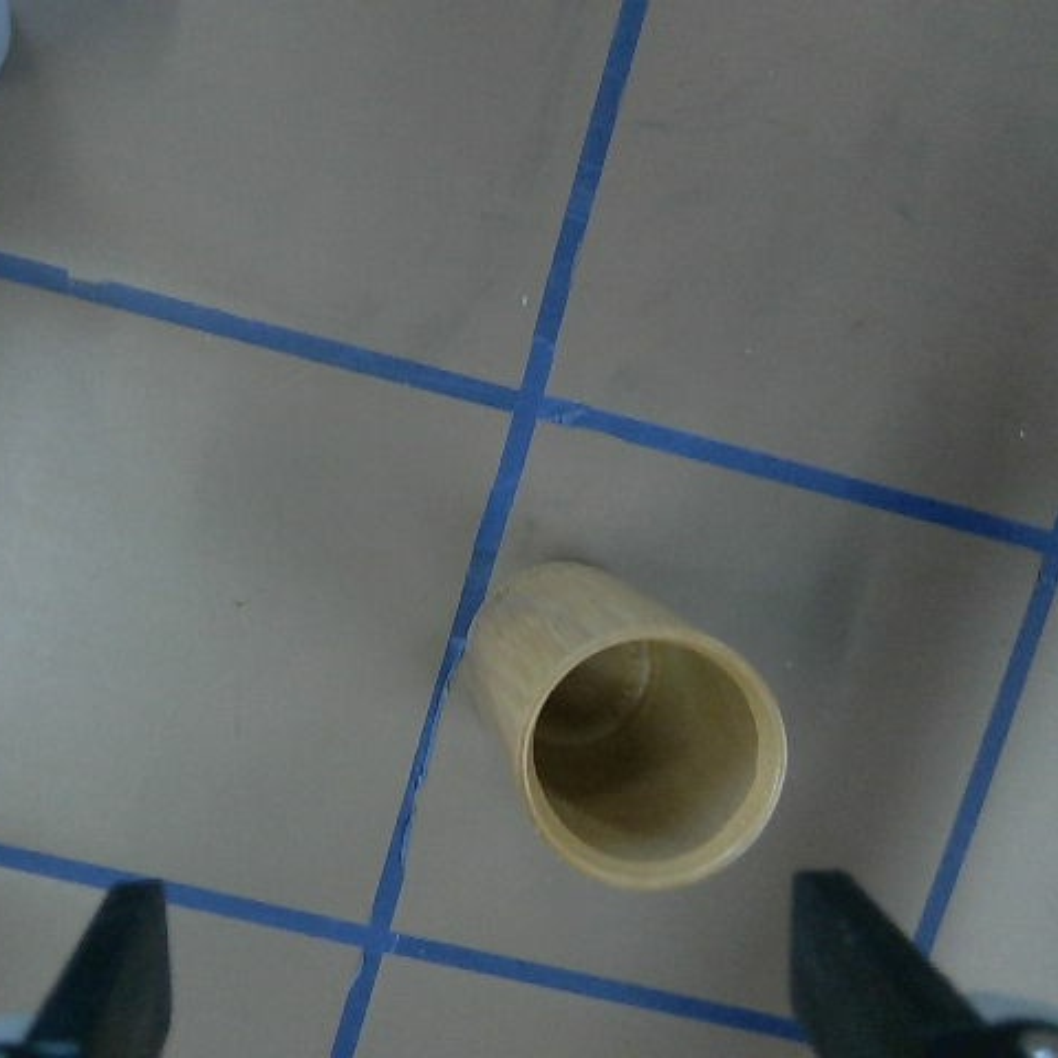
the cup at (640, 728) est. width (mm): 77
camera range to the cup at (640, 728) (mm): 404
